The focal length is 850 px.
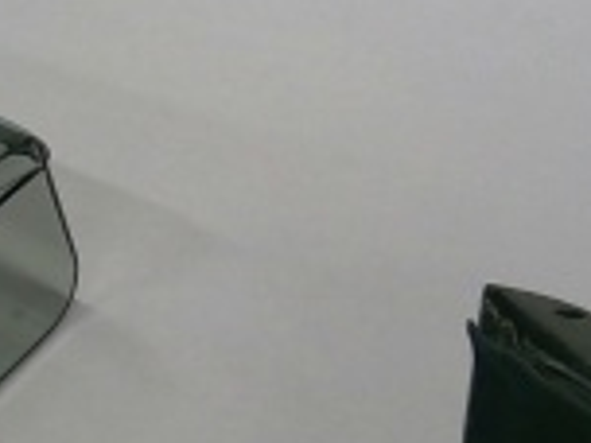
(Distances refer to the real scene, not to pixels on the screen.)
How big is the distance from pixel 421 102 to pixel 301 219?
59 mm

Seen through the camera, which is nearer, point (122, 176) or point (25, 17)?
point (122, 176)

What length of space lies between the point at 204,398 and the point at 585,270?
9.3 centimetres

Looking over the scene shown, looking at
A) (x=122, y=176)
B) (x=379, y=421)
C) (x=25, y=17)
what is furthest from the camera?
(x=25, y=17)

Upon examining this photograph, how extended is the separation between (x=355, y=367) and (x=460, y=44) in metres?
0.130

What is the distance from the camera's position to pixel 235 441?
0.586 feet

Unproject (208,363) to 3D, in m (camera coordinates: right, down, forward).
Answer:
(-0.021, 0.033, 0.194)

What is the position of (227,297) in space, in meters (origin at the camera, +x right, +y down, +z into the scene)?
(-0.017, 0.019, 0.209)

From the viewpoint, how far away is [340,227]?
224mm

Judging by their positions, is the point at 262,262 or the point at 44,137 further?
the point at 44,137

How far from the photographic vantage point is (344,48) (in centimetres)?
28.4

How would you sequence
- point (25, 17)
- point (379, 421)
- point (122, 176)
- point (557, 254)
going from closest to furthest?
1. point (379, 421)
2. point (557, 254)
3. point (122, 176)
4. point (25, 17)

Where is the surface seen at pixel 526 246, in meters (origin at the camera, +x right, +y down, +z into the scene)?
(0.054, 0.007, 0.215)

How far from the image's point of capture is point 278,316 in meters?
0.203

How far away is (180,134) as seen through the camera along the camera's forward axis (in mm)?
258

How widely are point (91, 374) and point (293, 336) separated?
48 mm

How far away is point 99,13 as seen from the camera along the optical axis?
12.42 inches

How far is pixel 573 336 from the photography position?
90mm

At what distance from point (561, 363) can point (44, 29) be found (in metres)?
0.269

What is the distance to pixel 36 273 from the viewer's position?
0.622 ft

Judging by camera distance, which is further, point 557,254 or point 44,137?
point 44,137

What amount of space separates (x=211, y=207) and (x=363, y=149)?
4.6 cm

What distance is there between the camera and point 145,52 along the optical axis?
29.3 cm
